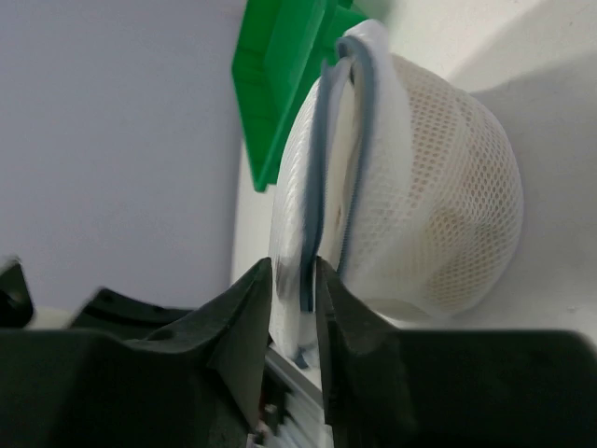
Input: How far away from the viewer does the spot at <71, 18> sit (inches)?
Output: 28.7 in.
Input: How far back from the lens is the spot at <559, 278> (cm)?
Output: 18.4 cm.
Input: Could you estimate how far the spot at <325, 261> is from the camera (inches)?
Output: 5.4 in.
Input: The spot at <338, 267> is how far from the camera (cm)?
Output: 15.2 cm.
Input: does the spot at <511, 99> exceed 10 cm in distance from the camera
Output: Yes.
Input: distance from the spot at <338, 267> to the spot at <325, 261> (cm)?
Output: 1.6 cm.
